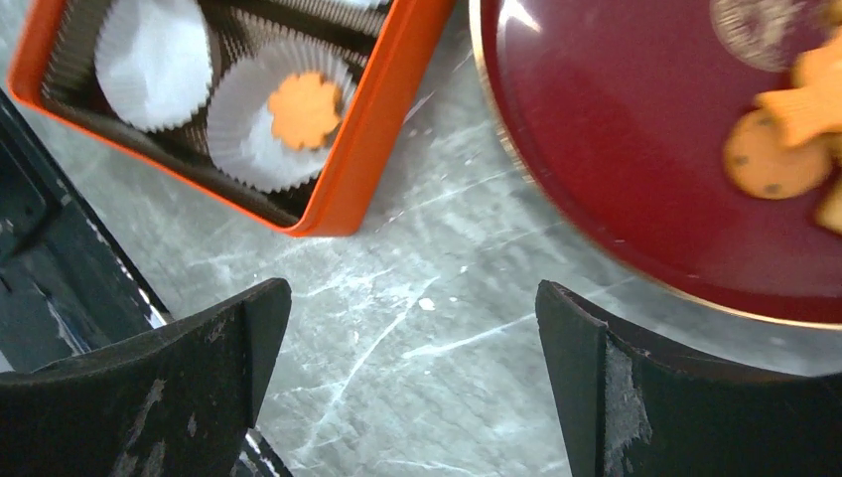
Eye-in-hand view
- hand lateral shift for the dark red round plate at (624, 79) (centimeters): 10.4 right
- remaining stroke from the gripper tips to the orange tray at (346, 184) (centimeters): 7.5
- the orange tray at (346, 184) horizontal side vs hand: left
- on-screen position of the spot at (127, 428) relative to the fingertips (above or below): below
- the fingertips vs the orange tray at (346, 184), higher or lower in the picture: lower
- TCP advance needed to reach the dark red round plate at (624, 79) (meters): 0.118
